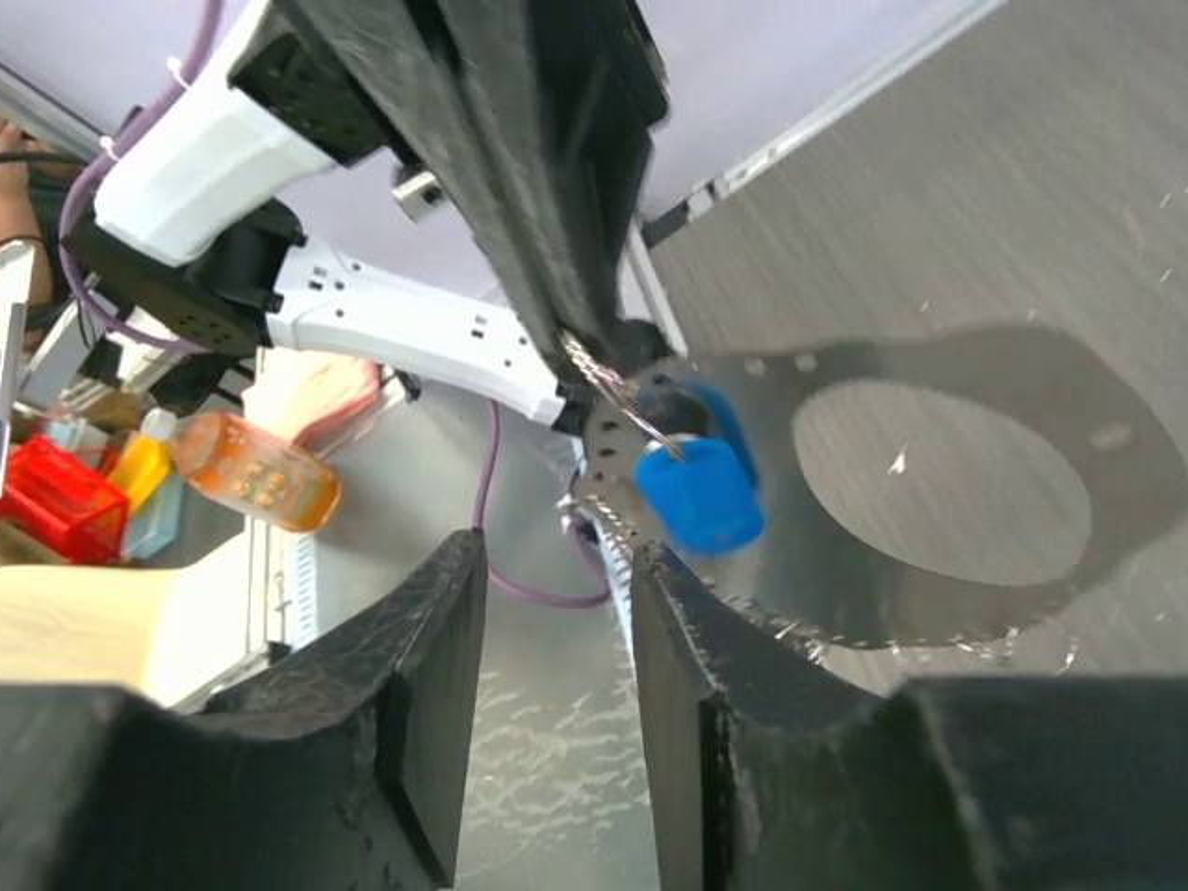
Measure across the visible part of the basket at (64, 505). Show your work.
Physical span ≈ 30.3 cm
Edges: (41, 543), (88, 468)
Span in pixels = √((88 - 41)² + (543 - 468)²) = 89 px
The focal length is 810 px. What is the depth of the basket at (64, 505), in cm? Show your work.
Depth = focal length × physical span / span in pixels = 810 × 30.3 / 89 = 275.8 cm
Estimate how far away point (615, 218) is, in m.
0.19
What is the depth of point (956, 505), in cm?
49.8
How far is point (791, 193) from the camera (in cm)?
68.3
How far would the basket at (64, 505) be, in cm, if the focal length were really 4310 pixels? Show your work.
Depth = focal length × physical span / span in pixels = 4310 × 30.3 / 89 = 1467.3 cm
